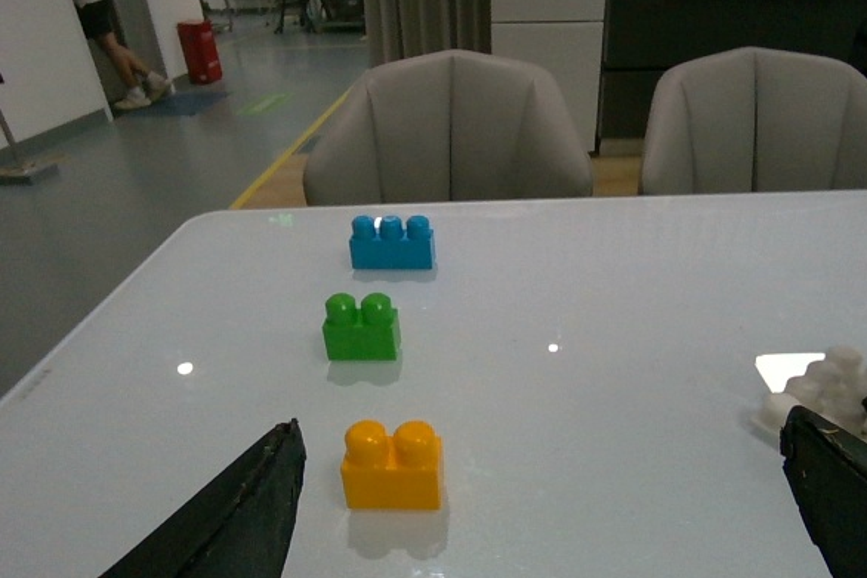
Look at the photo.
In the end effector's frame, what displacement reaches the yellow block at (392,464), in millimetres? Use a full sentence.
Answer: Getting the fingertips onto the yellow block at (392,464) requires moving 61mm to the left, 225mm down and 201mm forward.
